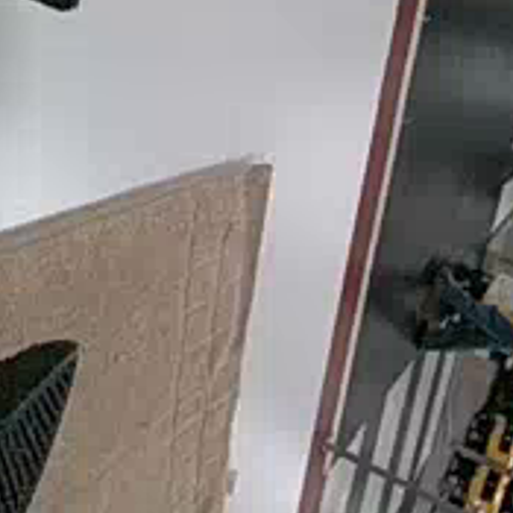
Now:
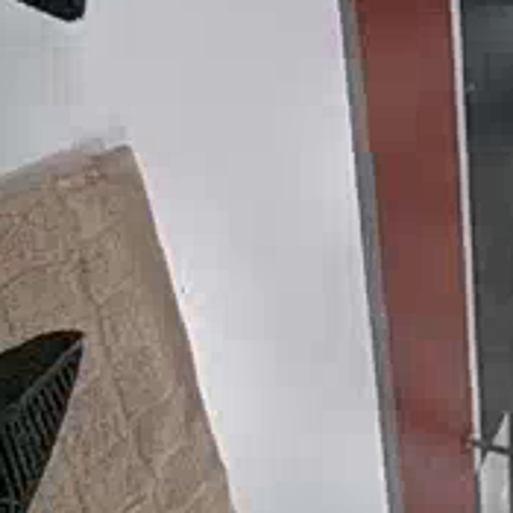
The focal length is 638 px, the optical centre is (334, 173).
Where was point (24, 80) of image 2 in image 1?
[239, 91]
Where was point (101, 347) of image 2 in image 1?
[223, 261]
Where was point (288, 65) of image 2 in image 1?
[351, 104]
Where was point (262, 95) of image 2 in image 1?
[333, 121]
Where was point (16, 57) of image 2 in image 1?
[239, 77]
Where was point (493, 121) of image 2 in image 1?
[420, 156]
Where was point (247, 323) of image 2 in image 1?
[284, 271]
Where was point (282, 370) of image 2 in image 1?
[291, 310]
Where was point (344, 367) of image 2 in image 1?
[320, 322]
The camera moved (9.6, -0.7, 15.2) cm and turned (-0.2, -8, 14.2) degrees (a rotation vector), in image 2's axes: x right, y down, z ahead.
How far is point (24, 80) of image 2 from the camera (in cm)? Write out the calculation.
Same point in image 1: (239, 91)
Lens distortion: small
Corrected for the turn = (239, 91) rotated by (0.2, 8, -14.2) degrees = (311, 104)
Parallax in x = 311 - 24 = 287 px
Pixels from centre = 311 - 334 = -23 px
Depth = (focal length × move right - pixels from centre × move ahead) / parallax = (638 × 9.6 - (-23) × 15.2) / 287 = (6124.8 - (-349.6)) / 287 = 6474.4 / 287 = 22.6 cm
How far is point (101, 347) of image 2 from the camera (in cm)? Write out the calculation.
Same point in image 1: (223, 261)
Lens distortion: small
Corrected for the turn = (223, 261) rotated by (0.2, 8, -14.2) degrees = (337, 271)
Parallax in x = 337 - 101 = 236 px
Pixels from centre = 337 - 334 = 3 px
Depth = (focal length × move right - pixels from centre × move ahead) / parallax = (638 × 9.6 - 3 × 15.2) / 236 = (6124.8 - 45.6) / 236 = 6079.2 / 236 = 25.8 cm
